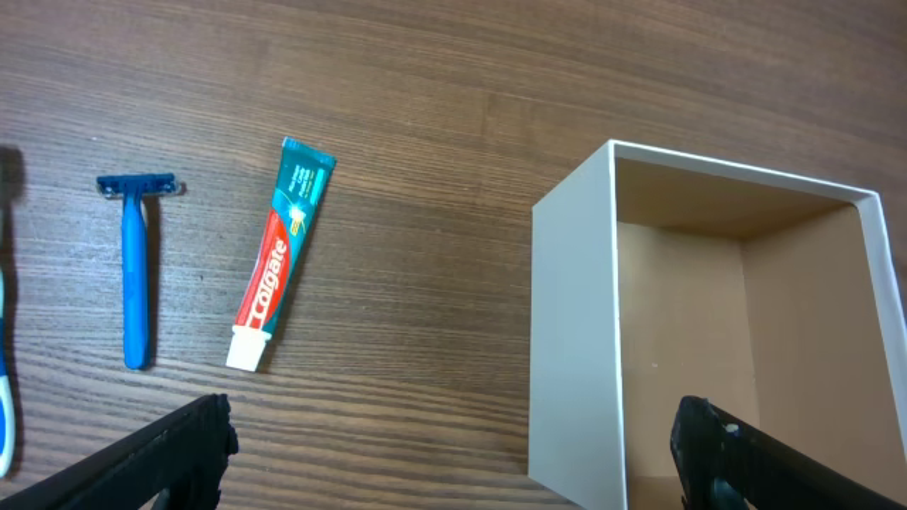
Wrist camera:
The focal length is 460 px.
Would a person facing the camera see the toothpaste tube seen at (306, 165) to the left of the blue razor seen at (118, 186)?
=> yes
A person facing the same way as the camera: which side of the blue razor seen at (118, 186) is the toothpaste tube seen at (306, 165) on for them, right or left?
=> right
